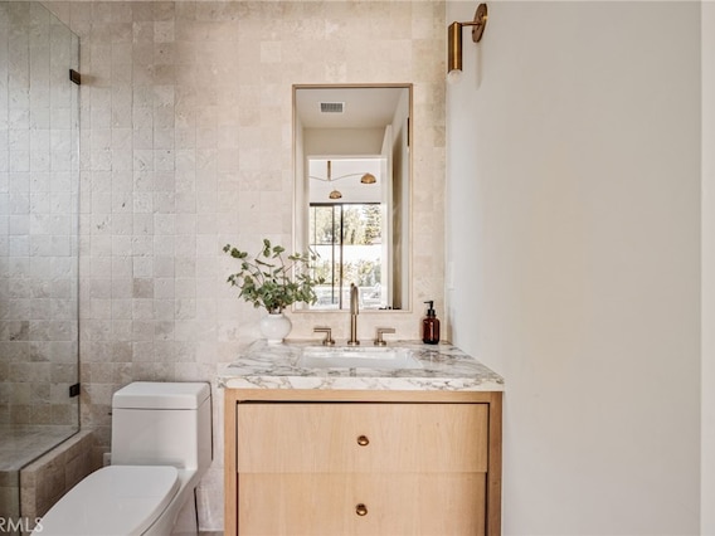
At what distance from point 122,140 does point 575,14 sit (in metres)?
1.77

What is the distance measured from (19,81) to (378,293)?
1747 millimetres

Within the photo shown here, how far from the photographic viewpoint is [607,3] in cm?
69

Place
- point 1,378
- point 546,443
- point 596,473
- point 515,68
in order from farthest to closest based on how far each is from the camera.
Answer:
point 1,378, point 515,68, point 546,443, point 596,473

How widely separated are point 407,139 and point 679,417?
1509 millimetres

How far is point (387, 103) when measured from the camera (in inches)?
71.2

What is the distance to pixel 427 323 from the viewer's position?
5.60 feet

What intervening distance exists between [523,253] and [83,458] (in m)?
1.94

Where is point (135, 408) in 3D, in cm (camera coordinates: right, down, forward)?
(-91, 57, 159)

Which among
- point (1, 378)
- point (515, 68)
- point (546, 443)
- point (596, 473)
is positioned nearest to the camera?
point (596, 473)

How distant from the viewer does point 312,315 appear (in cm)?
179

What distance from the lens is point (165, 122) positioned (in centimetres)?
176

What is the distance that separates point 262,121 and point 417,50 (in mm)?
766

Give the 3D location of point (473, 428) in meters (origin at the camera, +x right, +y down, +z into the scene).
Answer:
(0.33, 0.46, 1.15)

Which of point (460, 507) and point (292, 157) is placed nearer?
point (460, 507)

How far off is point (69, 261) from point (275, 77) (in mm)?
1237

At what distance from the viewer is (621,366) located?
0.65 meters

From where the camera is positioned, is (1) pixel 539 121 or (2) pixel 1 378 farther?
(2) pixel 1 378

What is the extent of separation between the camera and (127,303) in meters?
1.76

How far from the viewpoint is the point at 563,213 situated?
0.82 meters

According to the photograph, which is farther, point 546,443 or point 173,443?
point 173,443

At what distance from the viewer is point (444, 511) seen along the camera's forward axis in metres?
1.15

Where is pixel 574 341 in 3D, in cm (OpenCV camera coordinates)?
(41, 14, 77)
